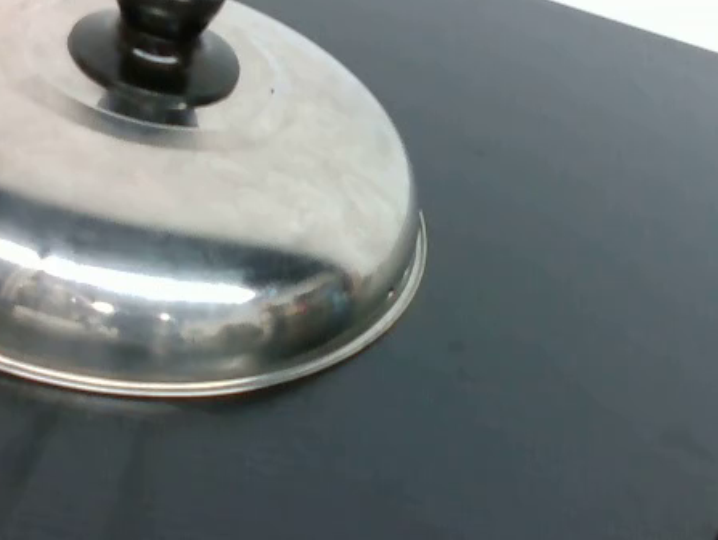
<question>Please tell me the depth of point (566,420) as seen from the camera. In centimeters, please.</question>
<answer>Around 29.7 centimeters.</answer>
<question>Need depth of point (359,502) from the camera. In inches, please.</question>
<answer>Its depth is about 9.7 inches.</answer>
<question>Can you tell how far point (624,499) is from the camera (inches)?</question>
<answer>11.1 inches.</answer>
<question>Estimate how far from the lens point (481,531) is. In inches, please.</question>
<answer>Depth: 10.0 inches.</answer>
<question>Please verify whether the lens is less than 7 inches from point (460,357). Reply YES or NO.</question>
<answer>NO</answer>
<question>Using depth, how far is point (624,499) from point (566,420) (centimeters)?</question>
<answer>Somewhere around 3.0 centimeters.</answer>
